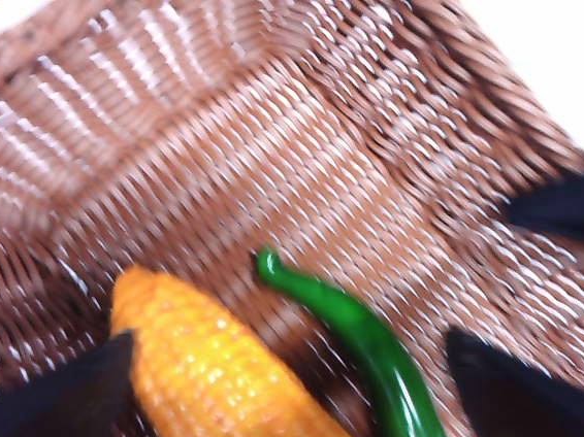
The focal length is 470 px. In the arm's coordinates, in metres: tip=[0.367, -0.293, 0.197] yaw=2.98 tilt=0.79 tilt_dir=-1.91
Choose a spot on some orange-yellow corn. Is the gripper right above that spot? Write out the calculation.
Orange-yellow corn: pixel (233, 401)
Spot straight below the gripper: (286, 370)
Offset right in the image: about -0.016 m
Offset up in the image: about -0.010 m
Image right, in the arm's axes = (cos(yaw), sin(yaw)) = (cos(2.98), sin(2.98)) = (-0.987, 0.161)
Image up, in the arm's axes = (-sin(yaw), cos(yaw)) = (-0.161, -0.987)
Move = offset right * image right + offset up * image up = -0.016 * (-0.987, 0.161) + (-0.010) * (-0.161, -0.987) = (0.017, 0.007) m
Goal = tip + move = (0.367, -0.293) + (0.017, 0.007) = (0.384, -0.286) m
Length of the move = sqrt(0.017^2 + 0.007^2) = 0.018 m
Lined up (within 0.02 m)? 0.018 < 0.02, so yes
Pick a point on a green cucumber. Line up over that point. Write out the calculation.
Green cucumber: pixel (382, 355)
Spot straight below the gripper: (286, 370)
Offset right in the image: about 0.043 m
Offset up in the image: about 0.012 m
Image right, in the arm's axes = (cos(yaw), sin(yaw)) = (cos(2.98), sin(2.98)) = (-0.987, 0.161)
Image up, in the arm's axes = (-sin(yaw), cos(yaw)) = (-0.161, -0.987)
Move = offset right * image right + offset up * image up = 0.043 * (-0.987, 0.161) + 0.012 * (-0.161, -0.987) = (-0.044, -0.005) m
Goal = tip + move = (0.367, -0.293) + (-0.044, -0.005) = (0.323, -0.298) m
Length of the move = sqrt((-0.044)^2 + (-0.005)^2) = 0.044 m
Already lined up (within 0.02 m)? 0.044 >= 0.02, so no
